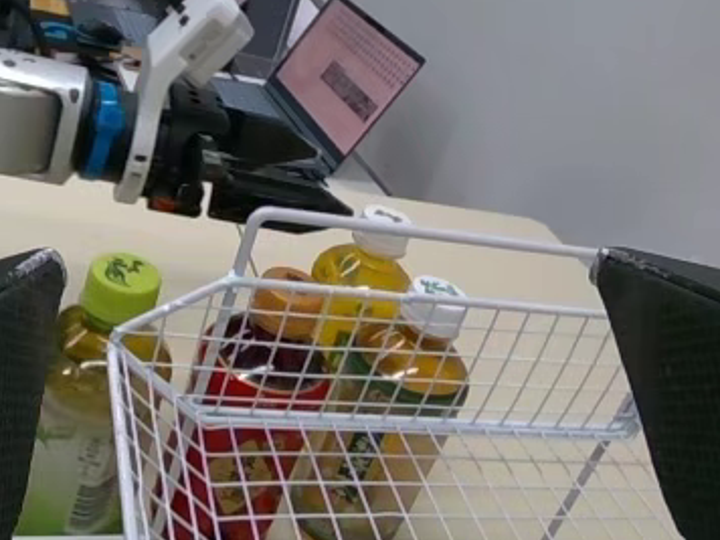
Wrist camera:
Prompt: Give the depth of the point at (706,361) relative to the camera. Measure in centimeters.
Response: roughly 8.4 cm

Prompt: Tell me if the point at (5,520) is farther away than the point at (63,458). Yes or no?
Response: no

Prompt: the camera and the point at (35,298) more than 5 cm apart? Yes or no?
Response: yes

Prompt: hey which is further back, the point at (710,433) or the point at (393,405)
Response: the point at (393,405)

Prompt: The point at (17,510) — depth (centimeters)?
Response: roughly 8.2 cm

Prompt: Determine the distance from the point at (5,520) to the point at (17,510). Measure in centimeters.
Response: roughly 0.4 cm

